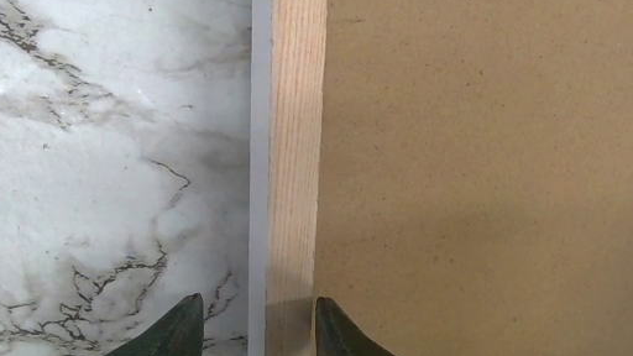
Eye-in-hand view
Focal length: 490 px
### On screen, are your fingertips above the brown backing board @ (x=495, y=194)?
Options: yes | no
no

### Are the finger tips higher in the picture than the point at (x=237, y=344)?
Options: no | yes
yes

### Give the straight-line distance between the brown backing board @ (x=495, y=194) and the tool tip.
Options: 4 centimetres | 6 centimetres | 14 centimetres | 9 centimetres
9 centimetres

